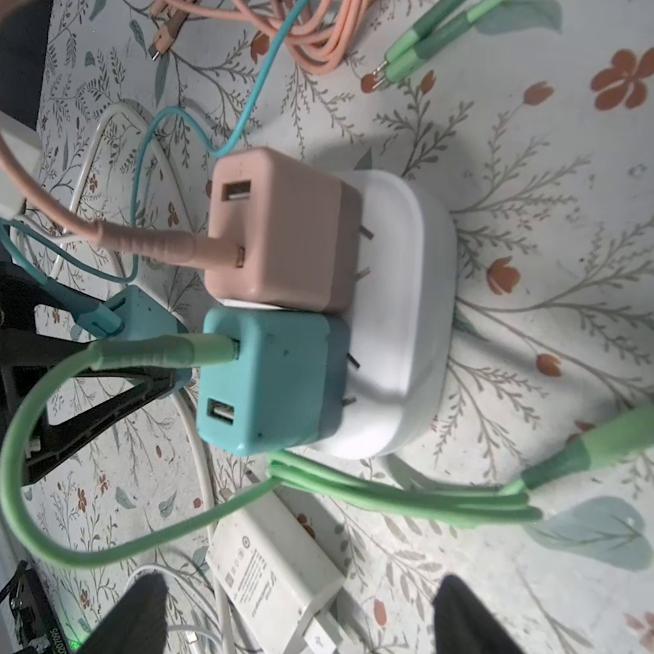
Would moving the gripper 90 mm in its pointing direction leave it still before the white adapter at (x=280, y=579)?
nope
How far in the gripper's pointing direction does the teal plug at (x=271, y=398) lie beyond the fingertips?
about 4.8 cm
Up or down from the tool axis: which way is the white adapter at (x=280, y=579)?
down
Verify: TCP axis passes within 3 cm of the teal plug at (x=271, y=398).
yep
